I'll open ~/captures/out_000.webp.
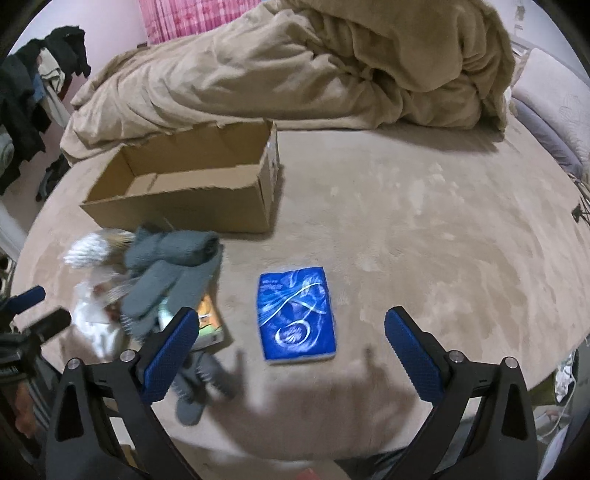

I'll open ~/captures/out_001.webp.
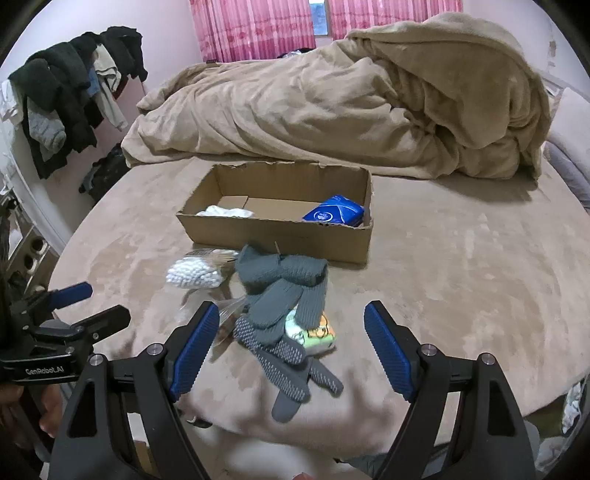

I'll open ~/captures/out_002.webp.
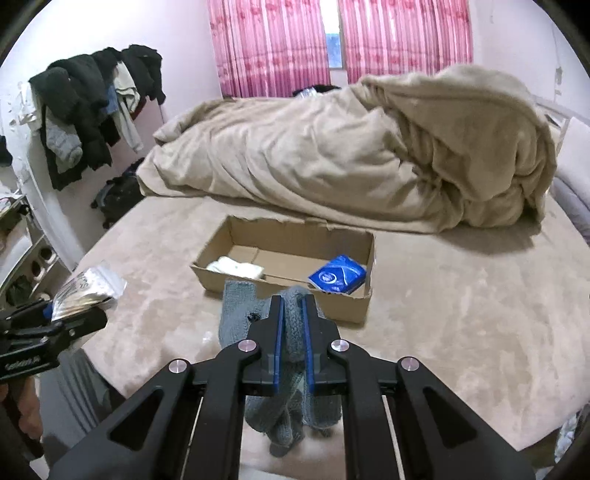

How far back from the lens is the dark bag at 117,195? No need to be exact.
115 centimetres, roughly.

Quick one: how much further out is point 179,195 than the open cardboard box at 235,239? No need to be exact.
22 centimetres, approximately.

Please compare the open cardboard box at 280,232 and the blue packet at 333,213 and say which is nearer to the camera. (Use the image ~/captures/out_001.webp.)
The open cardboard box is closest.

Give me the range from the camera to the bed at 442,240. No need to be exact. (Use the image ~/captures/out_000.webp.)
Its depth is about 21 centimetres.

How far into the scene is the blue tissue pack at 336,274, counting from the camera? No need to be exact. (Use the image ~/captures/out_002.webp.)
Roughly 32 centimetres from the viewpoint.

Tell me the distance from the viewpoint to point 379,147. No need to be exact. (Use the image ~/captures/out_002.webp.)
37 centimetres or so.

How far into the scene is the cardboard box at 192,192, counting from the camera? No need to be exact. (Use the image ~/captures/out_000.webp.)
Roughly 18 centimetres.

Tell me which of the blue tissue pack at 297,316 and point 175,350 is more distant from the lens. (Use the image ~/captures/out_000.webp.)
The blue tissue pack at 297,316, it's more distant.

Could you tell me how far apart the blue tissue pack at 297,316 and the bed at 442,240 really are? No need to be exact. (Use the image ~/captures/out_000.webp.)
roughly 18 centimetres

